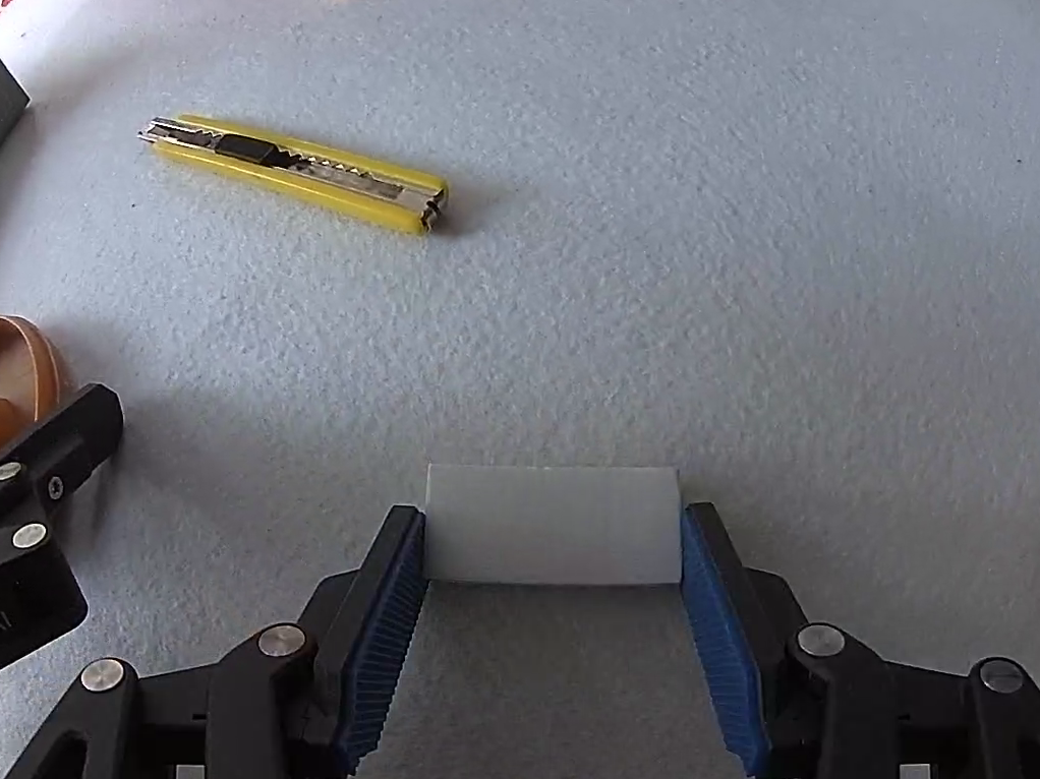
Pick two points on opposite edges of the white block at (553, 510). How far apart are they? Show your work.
True size ≈ 2.3 cm
Edge pixels: (552, 583), (554, 467)
Size in the image = sqrt((554 - 552)^2 + (583 - 467)^2) = 116 px
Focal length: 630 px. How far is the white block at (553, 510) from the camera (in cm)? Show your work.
Depth = focal length * true size / size in the image = 630 * 2.3 / 116 = 12.5 cm
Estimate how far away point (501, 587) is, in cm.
12.2
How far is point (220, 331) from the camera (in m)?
0.148
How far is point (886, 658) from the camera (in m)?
0.112
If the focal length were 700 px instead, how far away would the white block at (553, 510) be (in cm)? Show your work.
Depth = focal length * true size / size in the image = 700 * 2.3 / 116 = 13.9 cm
